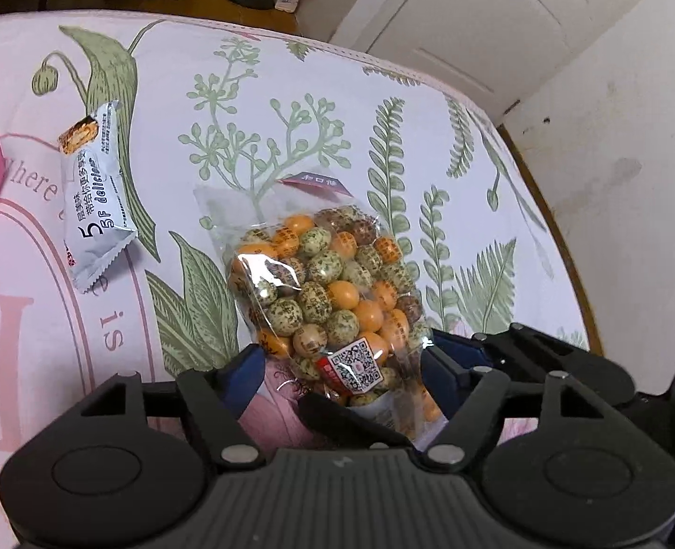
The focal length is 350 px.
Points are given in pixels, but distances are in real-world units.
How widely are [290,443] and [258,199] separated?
136 millimetres

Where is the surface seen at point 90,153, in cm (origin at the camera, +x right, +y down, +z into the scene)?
(-12.0, -5.8, 13.2)

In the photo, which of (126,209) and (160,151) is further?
(160,151)

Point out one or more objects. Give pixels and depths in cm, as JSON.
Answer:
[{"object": "leaf-print tablecloth", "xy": [383, 135], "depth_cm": 28.6}, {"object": "silver snack bar", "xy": [96, 201], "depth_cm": 12.7}]

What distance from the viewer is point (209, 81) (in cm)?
22.6

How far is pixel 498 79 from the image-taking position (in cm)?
127.0

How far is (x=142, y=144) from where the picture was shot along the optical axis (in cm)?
17.7

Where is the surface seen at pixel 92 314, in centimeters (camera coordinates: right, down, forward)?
(-11.3, 1.9, 13.3)

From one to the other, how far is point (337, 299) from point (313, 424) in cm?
5.7

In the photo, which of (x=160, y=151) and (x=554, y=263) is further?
(x=554, y=263)

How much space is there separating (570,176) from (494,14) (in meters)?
0.766

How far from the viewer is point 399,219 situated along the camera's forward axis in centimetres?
25.1

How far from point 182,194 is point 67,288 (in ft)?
0.268

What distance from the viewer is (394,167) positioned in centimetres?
27.4

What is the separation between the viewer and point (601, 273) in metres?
1.155

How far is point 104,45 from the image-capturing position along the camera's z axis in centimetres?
19.3

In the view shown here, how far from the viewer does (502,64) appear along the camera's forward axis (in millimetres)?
1188

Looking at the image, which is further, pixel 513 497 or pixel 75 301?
pixel 75 301
